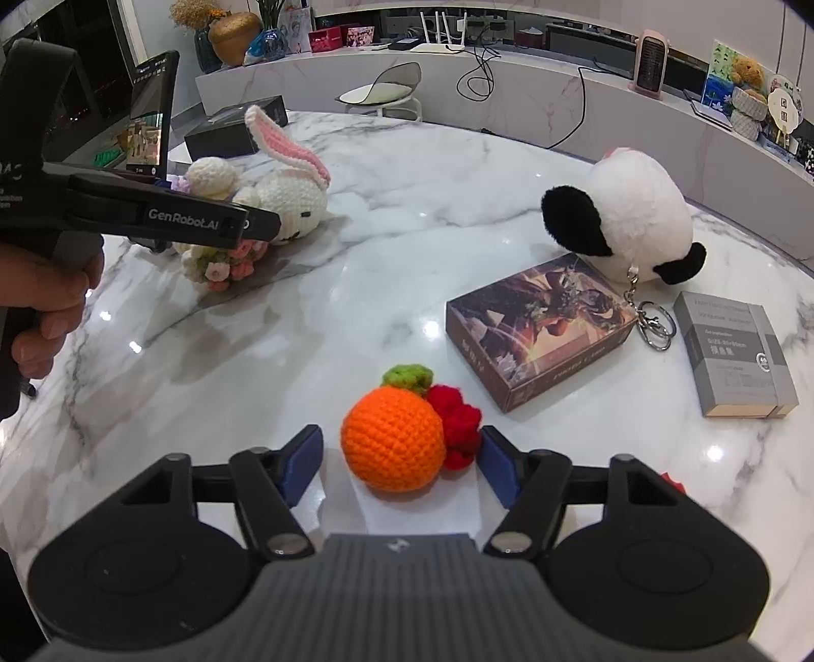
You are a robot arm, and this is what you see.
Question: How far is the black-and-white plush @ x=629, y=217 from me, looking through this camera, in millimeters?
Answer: Approximately 173 millimeters.

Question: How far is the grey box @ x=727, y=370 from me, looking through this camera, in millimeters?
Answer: Approximately 152 millimeters.

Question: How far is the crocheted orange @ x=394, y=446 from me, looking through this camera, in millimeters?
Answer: Approximately 117 millimeters.

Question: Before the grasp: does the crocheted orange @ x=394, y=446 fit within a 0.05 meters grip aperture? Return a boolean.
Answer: true

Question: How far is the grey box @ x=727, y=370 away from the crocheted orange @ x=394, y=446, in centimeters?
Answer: roughly 18.7 centimeters

